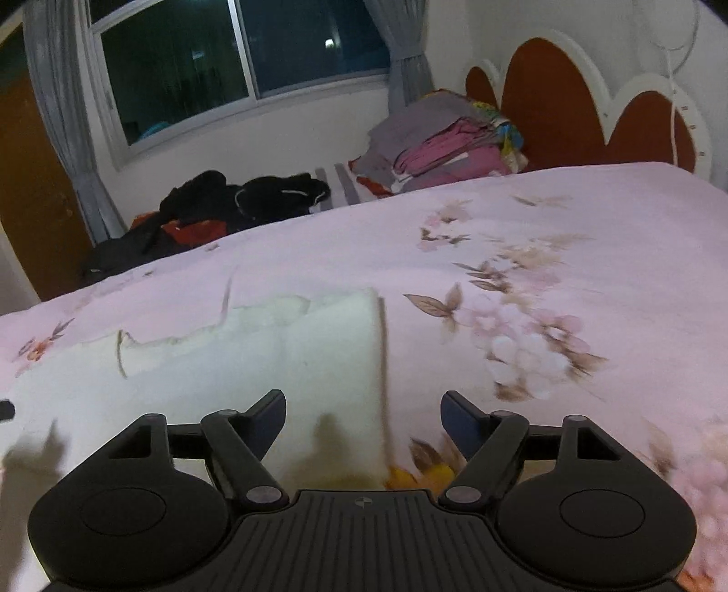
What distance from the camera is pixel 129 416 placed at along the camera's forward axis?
221mm

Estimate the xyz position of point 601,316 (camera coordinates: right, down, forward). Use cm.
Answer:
(19.6, 0.3, 22.5)

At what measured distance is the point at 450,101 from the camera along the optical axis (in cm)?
123.6

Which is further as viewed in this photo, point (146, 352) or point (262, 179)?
point (262, 179)

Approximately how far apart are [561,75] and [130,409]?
1.408m

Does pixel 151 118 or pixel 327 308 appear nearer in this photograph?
pixel 327 308

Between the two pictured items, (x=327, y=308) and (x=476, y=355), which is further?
(x=327, y=308)

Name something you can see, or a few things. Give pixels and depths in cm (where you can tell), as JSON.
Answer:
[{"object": "curtained window", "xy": [205, 59]}, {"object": "bed", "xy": [568, 218], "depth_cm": 34.8}, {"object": "scalloped headboard", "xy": [555, 100], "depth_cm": 90.7}]

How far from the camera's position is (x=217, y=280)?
1.186 ft

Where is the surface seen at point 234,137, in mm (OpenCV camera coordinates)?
(-683, -948, 1566)

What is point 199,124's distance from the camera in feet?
4.900

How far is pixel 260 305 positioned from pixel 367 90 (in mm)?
1731

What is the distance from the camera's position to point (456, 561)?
0.040m

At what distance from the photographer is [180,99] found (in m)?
1.406

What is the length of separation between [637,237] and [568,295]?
175mm

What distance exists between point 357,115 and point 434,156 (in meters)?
0.756

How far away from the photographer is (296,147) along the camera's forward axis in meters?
1.665

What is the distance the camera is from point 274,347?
259 mm
